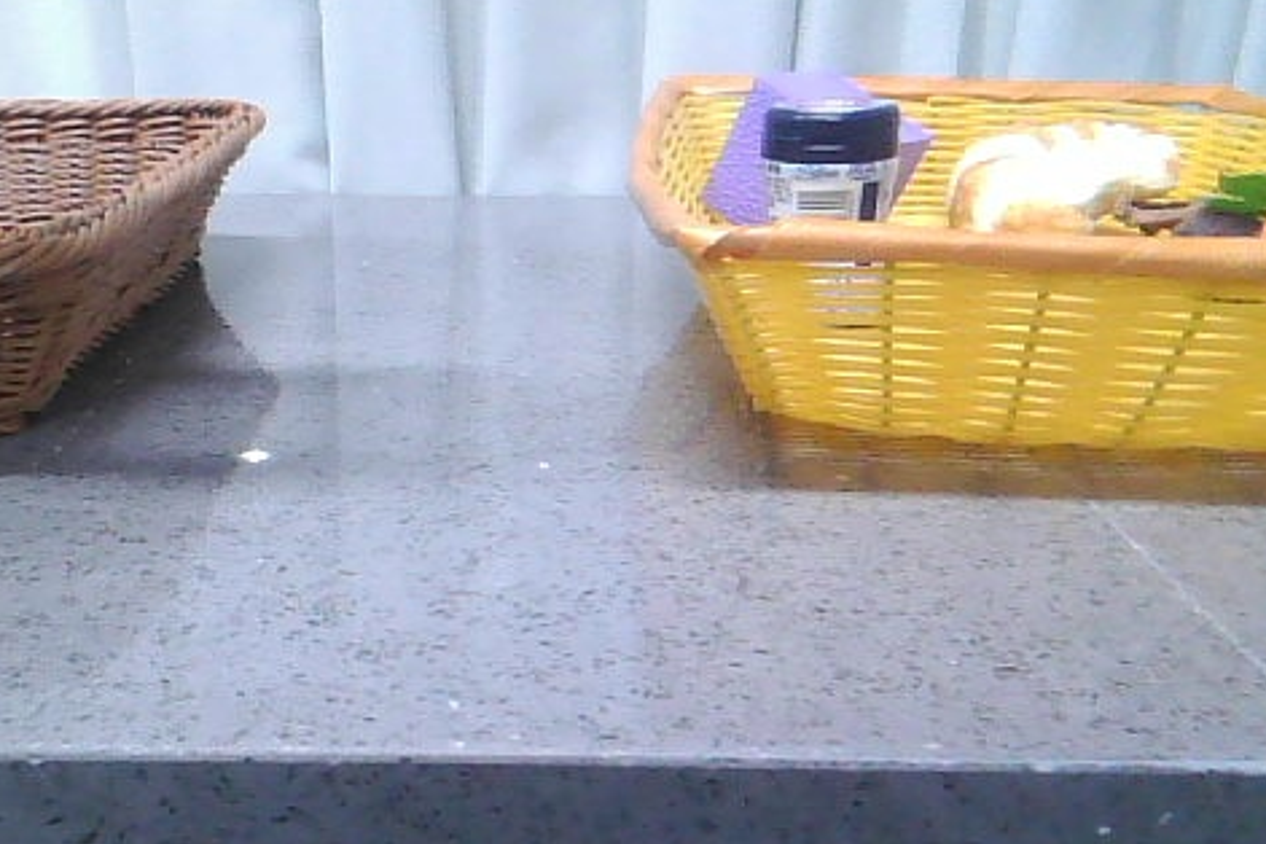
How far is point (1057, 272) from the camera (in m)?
0.327
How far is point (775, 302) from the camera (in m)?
0.346
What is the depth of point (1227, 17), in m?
0.824
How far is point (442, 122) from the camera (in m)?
0.822
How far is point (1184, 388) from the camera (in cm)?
34.9
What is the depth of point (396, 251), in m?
0.850
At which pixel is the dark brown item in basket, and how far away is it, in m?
(1197, 221), 0.532 m
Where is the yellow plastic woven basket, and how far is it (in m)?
(934, 329), 0.347 m
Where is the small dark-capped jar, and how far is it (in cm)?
(834, 162), 46.9 cm
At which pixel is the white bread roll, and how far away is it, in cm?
(1046, 178), 58.1 cm
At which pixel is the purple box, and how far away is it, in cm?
(737, 194), 57.9 cm
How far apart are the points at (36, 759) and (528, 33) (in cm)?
66.1
